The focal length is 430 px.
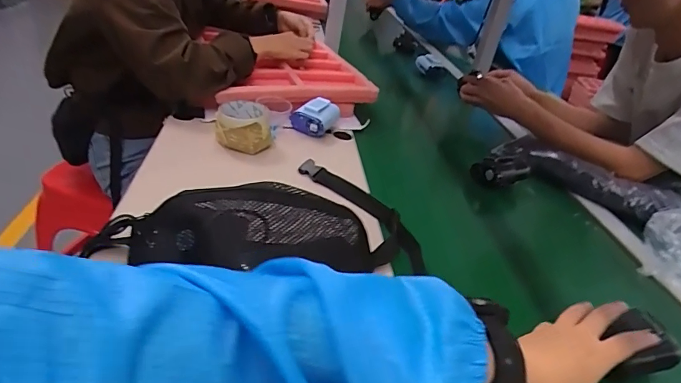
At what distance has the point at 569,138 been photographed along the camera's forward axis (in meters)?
0.91

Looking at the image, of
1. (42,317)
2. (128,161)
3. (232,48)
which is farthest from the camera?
(128,161)

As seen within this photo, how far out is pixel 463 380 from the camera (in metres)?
0.29

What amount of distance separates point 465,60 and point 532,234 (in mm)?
1229

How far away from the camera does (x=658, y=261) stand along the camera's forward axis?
61.6cm

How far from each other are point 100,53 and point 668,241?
3.551 feet

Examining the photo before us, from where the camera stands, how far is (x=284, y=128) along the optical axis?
2.760 feet

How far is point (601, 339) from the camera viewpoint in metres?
0.36

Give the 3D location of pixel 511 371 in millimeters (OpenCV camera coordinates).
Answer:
(119, 125, 300)

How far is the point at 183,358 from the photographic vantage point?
0.789ft

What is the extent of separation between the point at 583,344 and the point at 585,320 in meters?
0.03

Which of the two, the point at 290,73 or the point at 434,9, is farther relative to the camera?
the point at 434,9

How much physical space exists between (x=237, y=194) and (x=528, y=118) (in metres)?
0.73

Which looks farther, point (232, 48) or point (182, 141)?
point (232, 48)

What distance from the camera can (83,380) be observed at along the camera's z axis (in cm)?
19.3

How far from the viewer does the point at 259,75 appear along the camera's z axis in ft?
3.01

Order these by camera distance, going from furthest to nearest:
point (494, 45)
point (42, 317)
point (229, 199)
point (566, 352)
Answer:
point (494, 45)
point (229, 199)
point (566, 352)
point (42, 317)

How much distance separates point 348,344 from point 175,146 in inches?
24.05

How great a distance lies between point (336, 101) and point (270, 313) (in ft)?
2.26

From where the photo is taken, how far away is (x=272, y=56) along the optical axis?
97.4 cm

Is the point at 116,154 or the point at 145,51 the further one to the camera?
the point at 116,154

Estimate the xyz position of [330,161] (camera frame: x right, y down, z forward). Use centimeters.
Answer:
(-1.9, -5.6, 79.6)

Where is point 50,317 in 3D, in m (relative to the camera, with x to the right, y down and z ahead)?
(-0.131, 0.057, 0.194)
